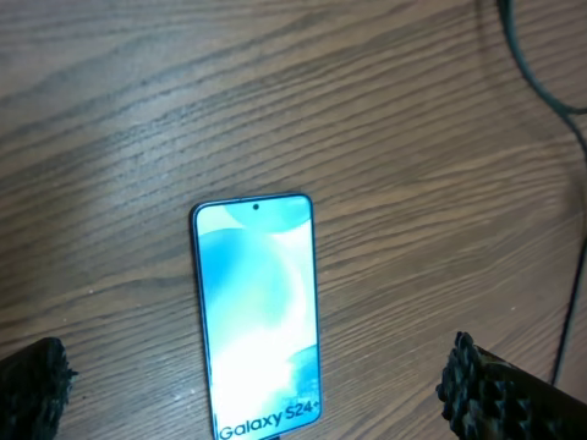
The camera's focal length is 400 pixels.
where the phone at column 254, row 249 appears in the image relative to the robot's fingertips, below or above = Above.
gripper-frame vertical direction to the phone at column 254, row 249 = Down.
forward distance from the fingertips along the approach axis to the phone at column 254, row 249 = 0.133 metres.
